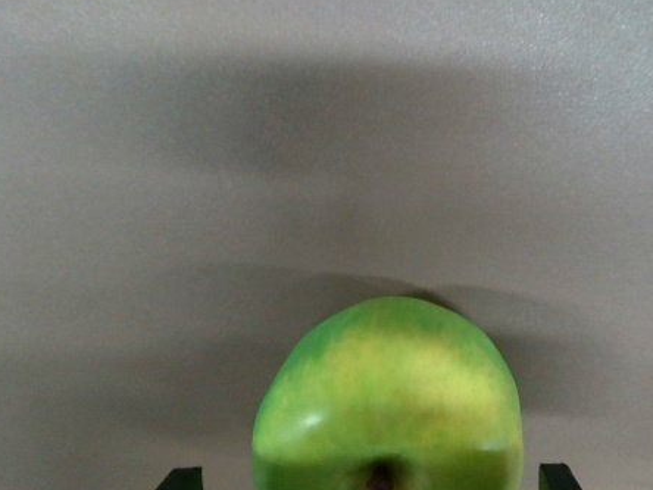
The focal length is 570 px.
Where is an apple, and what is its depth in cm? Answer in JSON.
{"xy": [387, 436], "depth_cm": 14.5}
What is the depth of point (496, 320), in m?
0.199
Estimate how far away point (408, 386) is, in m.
0.149
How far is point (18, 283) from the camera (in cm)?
21.0
